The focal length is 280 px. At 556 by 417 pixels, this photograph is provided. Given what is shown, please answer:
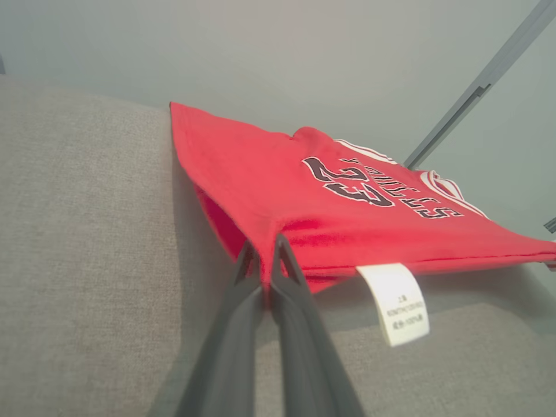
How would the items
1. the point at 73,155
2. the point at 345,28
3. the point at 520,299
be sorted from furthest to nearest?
the point at 345,28, the point at 520,299, the point at 73,155

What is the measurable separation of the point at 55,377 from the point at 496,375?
0.967ft

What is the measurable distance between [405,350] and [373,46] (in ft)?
1.878

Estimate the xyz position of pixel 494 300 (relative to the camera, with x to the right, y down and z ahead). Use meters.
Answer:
(0.226, 0.096, 0.288)

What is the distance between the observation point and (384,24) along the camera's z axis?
0.544 metres

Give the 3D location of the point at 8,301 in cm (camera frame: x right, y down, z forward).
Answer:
(-12.4, 4.3, 12.0)

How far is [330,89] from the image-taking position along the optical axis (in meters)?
0.618

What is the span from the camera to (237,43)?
51.4 centimetres

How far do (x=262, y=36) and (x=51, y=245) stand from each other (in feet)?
1.646

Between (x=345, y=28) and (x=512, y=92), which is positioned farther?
(x=512, y=92)

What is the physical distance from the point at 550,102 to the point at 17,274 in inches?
43.46

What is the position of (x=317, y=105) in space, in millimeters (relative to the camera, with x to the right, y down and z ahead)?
(88, -228, 638)

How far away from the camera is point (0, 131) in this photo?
18.6cm

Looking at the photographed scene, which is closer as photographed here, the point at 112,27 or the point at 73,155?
the point at 73,155

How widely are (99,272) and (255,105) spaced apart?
0.531 m

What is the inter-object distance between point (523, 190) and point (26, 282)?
133.8cm

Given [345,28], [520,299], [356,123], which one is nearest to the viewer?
[520,299]

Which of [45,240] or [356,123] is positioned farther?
[356,123]

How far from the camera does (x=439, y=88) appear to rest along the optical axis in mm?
677

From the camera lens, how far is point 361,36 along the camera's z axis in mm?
550

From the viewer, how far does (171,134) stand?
0.849 ft

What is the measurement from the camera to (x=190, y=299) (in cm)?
15.6

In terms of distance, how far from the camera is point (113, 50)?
0.479 m
